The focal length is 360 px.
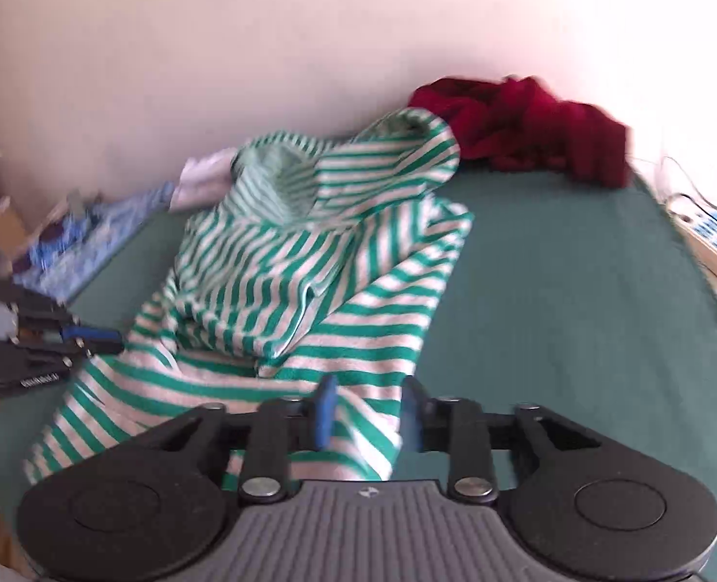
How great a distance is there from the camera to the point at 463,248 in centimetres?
30.1

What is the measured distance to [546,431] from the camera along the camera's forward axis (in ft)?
0.24

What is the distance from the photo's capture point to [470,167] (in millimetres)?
418

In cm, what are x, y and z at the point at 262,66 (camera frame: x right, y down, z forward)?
(-19.6, -44.8, 60.5)

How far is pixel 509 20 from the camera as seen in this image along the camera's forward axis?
1.399 ft

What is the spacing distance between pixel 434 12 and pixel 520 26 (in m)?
0.15

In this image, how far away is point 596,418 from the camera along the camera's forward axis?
0.522 ft

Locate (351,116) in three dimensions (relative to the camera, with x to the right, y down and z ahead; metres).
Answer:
(-0.015, -0.334, 0.637)

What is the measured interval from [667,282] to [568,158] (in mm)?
193

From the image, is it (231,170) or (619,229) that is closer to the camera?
(619,229)

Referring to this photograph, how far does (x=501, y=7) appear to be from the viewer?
1.366 ft

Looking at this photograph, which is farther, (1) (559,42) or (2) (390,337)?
(1) (559,42)

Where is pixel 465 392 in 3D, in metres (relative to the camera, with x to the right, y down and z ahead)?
(0.062, 0.059, 0.199)

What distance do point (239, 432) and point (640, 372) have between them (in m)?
0.22

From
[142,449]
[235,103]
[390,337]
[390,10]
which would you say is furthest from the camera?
[235,103]

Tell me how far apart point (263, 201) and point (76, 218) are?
719 mm

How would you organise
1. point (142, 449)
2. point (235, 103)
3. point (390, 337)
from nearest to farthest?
point (142, 449) → point (390, 337) → point (235, 103)

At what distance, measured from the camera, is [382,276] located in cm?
27.6

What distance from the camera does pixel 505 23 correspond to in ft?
1.42

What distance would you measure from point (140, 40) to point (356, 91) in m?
0.57

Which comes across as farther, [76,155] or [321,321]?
[76,155]

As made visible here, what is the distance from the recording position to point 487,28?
0.45m

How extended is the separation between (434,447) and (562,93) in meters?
0.64
